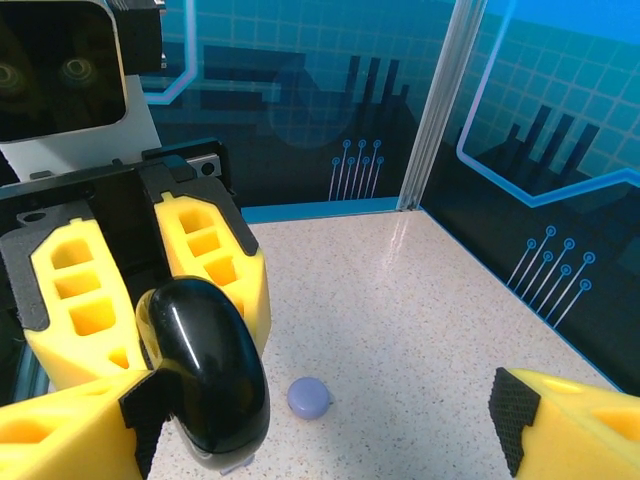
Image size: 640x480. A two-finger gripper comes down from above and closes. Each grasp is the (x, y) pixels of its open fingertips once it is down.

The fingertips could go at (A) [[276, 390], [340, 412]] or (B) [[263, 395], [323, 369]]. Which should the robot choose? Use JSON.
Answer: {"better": "A", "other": "slips"}

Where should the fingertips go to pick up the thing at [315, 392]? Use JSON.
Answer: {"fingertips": [[279, 394], [337, 408]]}

